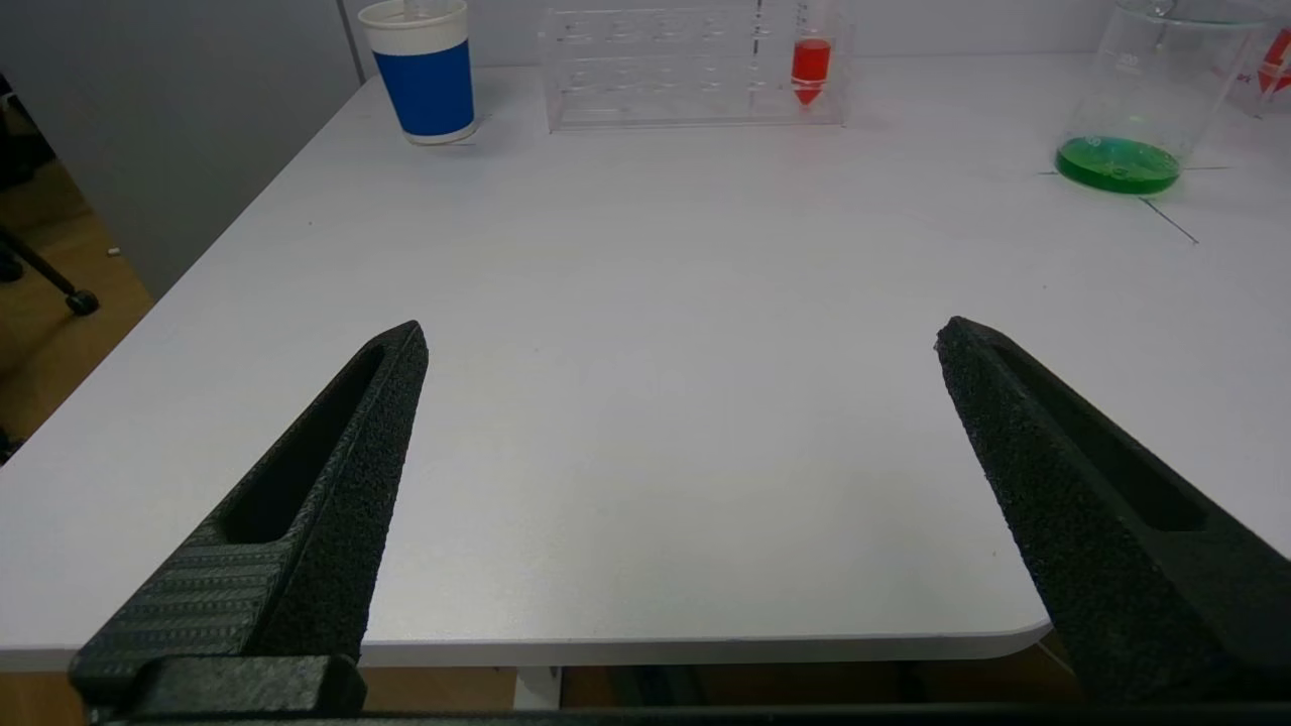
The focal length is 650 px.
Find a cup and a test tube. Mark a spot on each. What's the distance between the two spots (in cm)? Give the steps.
Cup: pixel (419, 43), depth ≈ 47.6 cm
Test tube: pixel (813, 48), depth ≈ 49.6 cm
Difference in the image plane ≈ 29.6 cm
Depth difference = 49.6 − 47.6 = 2.0 cm
Distance = √(difference in the image plane² + depth difference²) = √(29.6² + 2.0²) = 29.7 cm
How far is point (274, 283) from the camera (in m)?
0.383
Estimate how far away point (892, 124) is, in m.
0.531
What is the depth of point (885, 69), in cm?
63.2
